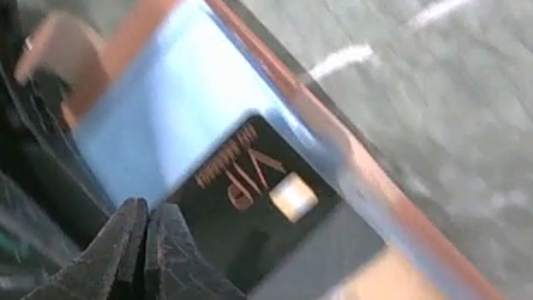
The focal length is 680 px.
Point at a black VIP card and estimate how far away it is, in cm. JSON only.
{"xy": [251, 204], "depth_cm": 19.6}
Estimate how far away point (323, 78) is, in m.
0.200
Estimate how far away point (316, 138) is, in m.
0.195
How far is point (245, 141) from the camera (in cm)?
19.3
